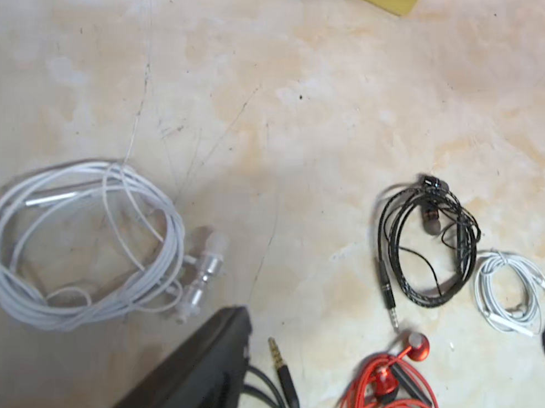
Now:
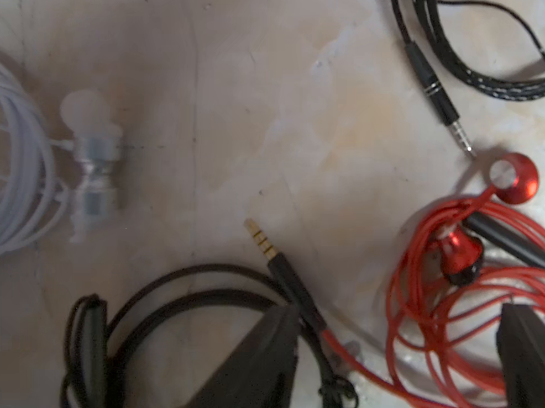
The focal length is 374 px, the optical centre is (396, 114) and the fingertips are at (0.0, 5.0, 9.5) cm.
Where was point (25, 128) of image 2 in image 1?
[174, 243]
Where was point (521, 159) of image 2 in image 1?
[423, 336]
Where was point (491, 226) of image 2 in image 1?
[402, 373]
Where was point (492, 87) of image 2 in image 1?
[412, 295]
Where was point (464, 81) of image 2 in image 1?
[401, 288]
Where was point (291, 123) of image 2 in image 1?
[311, 285]
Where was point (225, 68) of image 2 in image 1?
[286, 243]
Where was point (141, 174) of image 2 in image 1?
[219, 291]
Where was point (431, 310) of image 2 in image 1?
out of view
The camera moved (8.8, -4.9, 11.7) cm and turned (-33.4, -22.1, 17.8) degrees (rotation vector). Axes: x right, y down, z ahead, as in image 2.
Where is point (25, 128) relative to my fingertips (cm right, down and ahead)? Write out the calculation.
Same point in image 1: (174, 243)
Lens distortion: small
With the camera's turn undone = (174, 243) rotated by (33.4, 22.1, -17.8) degrees = (356, 48)
Shift in x = 356 − 25 = 331 px
Pixels from centre = 356 − 396 = -40 px
Depth = (focal length × move right − pixels from centre × move ahead) ÷ shift = (374 × 8.8 − (-40) × 11.7) ÷ 331 = (3291.2 − (-468)) ÷ 331 = 3759.2 ÷ 331 = 11.4 cm
Right of the camera = (x − centre x) × depth ÷ focal length = (25 − 396) × 11.4 ÷ 374 = -11.3 cm
Down from the camera = (y − centre y) × depth ÷ focal length = (128 − 114) × 11.4 ÷ 374 = 0.4 cm
From the fingertips = (right, down, depth) − fingertips = (-11.3, 0.4, 11.4) − (0.0, 5.0, 9.5) = (-11.3, -4.6, 1.9) cm
Between the fingers? no
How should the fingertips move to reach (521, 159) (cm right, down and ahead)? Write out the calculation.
Same point in image 1: (423, 336)
Lens distortion: small, but non-square pixels can throw off triangulation
Estimated depth ≈ 11.5 cm
Right of the camera = (x − centre x) × depth ÷ focal length = (521 − 396) × 11.5 ÷ 374 = 3.8 cm
Down from the camera = (y − centre y) × depth ÷ focal length = (159 − 114) × 11.5 ÷ 374 = 1.4 cm
From the fingertips = (right, down, depth) − fingertips = (3.8, 1.4, 11.5) − (0.0, 5.0, 9.5) = (3.8, -3.6, 2.0) cm
Between the fingers? no
